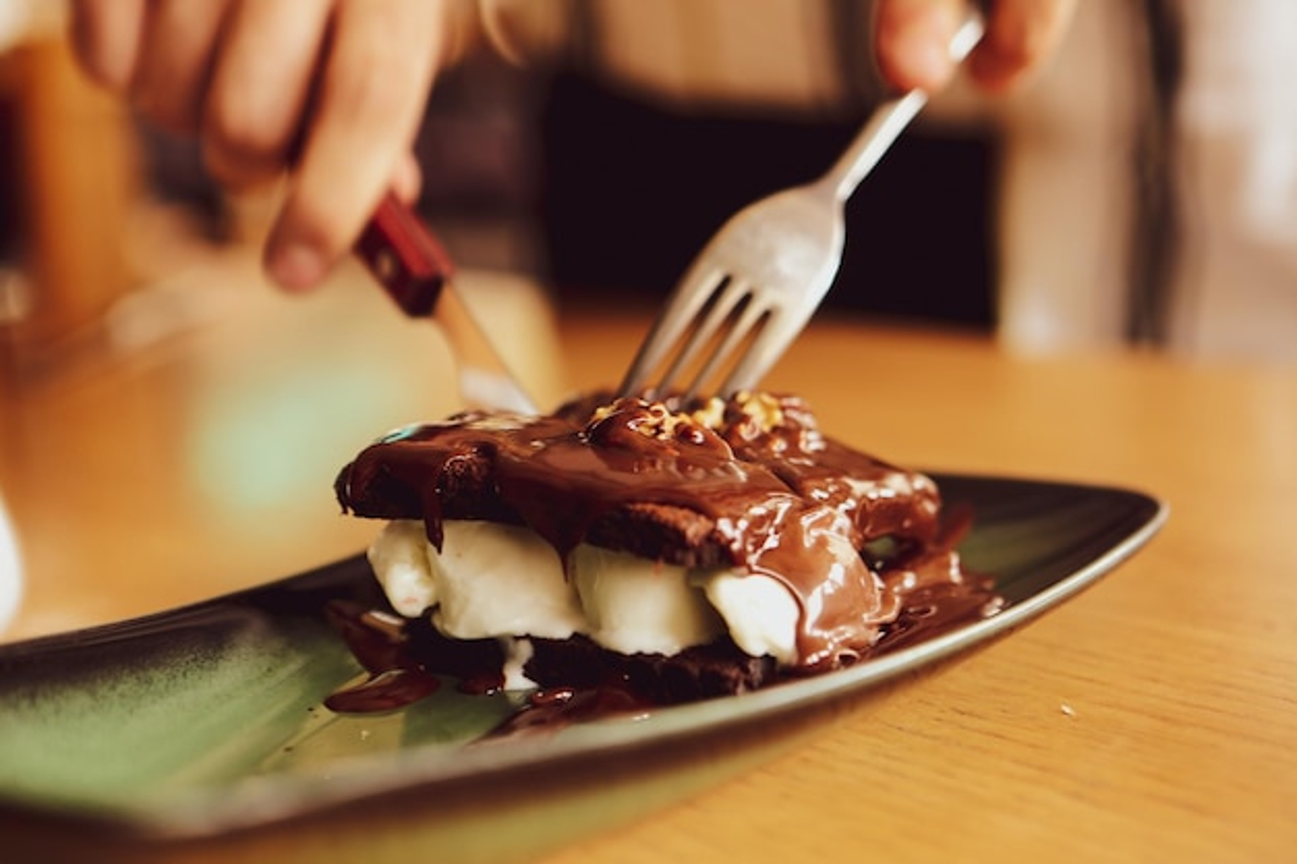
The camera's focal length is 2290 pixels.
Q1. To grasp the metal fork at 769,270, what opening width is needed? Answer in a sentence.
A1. It's about 0.023 m across.

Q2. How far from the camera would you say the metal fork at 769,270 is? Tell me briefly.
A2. Looks like 0.439 m.

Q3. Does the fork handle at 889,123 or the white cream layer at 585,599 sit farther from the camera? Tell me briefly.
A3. Farther: the fork handle

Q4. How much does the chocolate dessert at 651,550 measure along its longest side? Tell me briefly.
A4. Around 0.096 m, longest side.

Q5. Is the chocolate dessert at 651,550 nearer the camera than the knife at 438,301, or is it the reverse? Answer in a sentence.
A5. The chocolate dessert sits closer.

